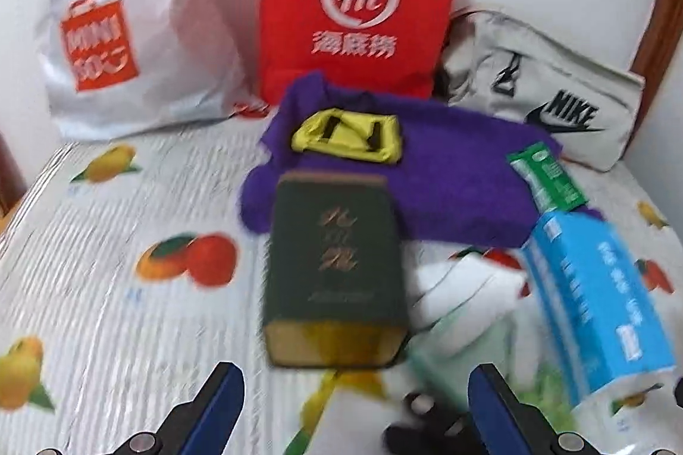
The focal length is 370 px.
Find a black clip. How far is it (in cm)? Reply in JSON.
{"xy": [422, 437], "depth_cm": 17.1}
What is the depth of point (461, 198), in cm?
34.9
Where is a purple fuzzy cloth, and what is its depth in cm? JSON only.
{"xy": [440, 169], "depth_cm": 37.8}
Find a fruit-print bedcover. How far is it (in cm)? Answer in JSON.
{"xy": [83, 276], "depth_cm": 23.6}
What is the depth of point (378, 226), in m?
0.222
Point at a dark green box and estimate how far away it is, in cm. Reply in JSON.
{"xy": [333, 270], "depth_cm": 19.6}
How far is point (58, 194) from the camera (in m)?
0.284
